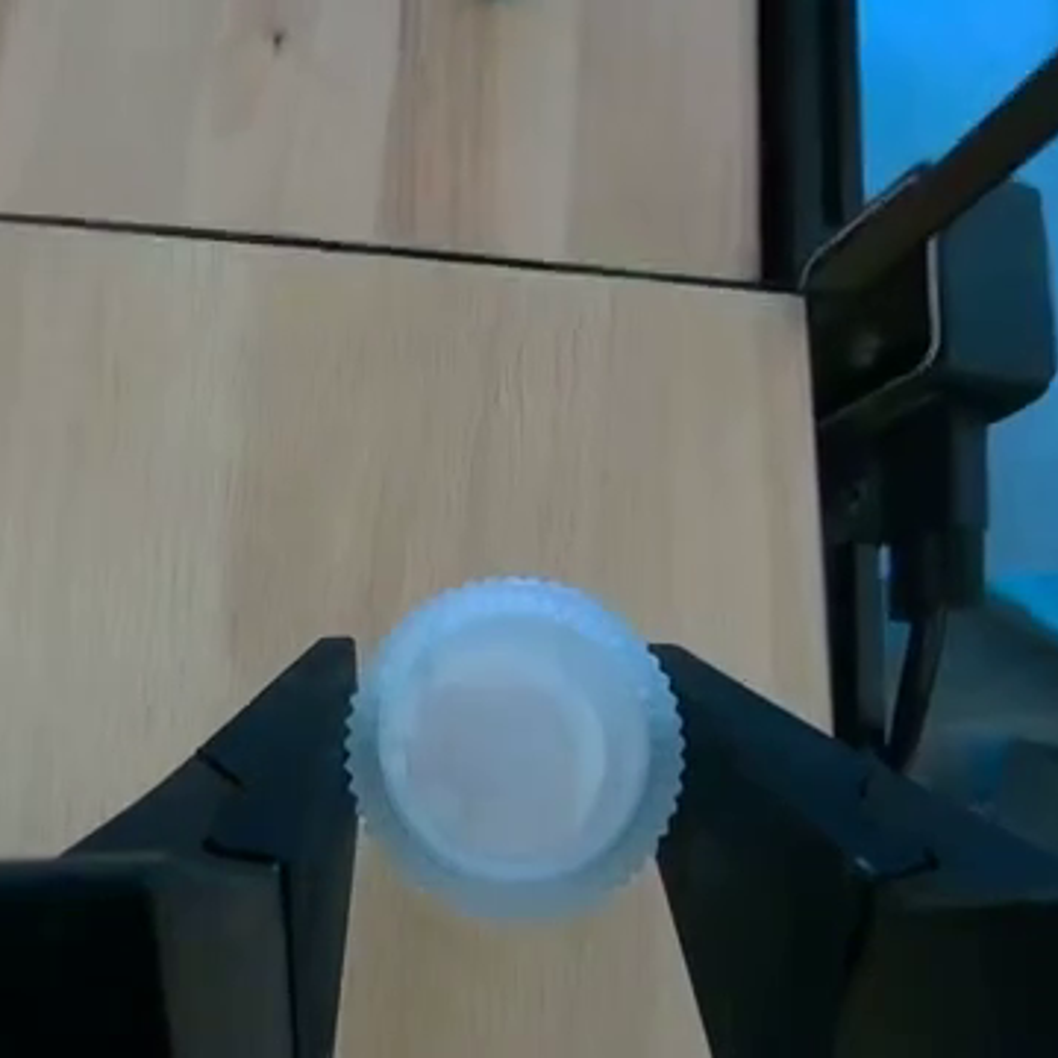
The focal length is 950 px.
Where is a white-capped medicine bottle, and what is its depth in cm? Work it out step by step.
Pixel: (509, 745)
Edge pixels: (515, 577), (515, 915)
Span in pixels = 915 - 577 = 338 px
True span ≈ 3.3 cm
Depth = focal length × true span / span in pixels = 950 × 3.3 / 338 = 9.3 cm
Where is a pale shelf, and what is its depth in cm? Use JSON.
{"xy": [63, 504], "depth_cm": 15.8}
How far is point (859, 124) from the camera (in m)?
0.251
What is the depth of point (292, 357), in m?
0.169
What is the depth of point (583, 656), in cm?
9.6
